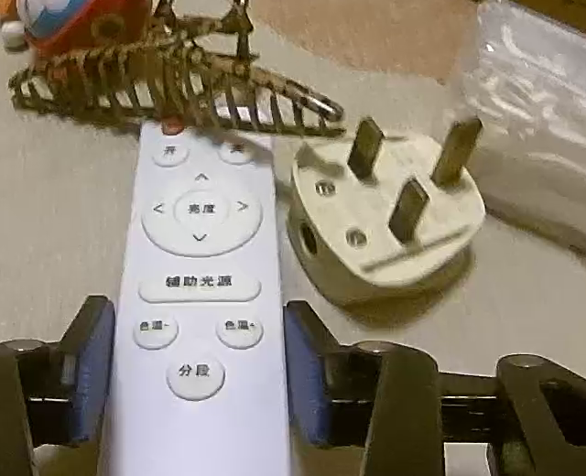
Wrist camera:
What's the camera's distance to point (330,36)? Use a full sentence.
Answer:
The camera is separated from point (330,36) by 25 centimeters.
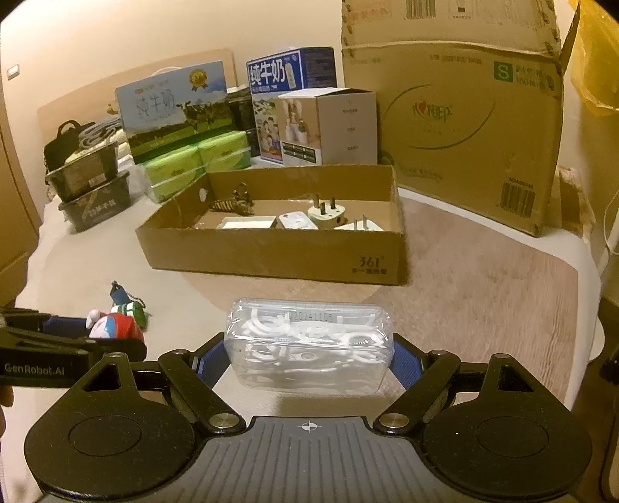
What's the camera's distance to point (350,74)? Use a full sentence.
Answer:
The camera is separated from point (350,74) by 46 centimeters.
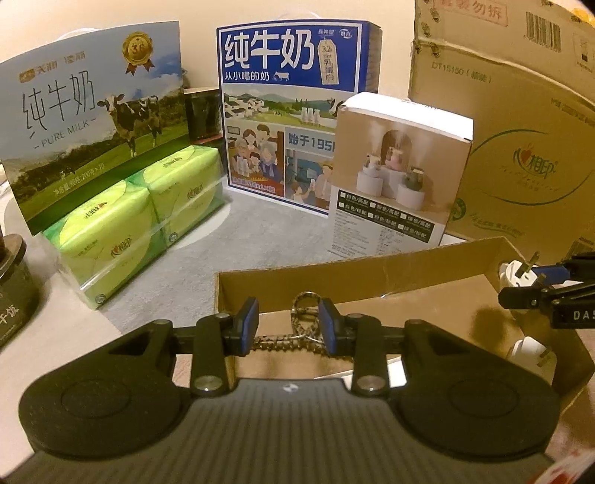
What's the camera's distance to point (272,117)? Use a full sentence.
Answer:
The camera is separated from point (272,117) by 37 centimeters.
